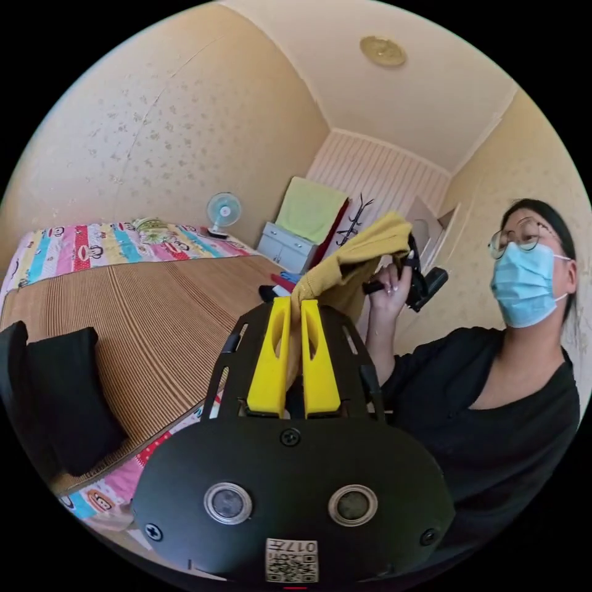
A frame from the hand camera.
depth at point [249, 167] ... 1.79 meters
farther from camera (point [341, 235] vs point [234, 168]) ... Point [341, 235]
measured depth of point [293, 175] ... 2.50 meters
depth of point [335, 238] ... 2.73 meters
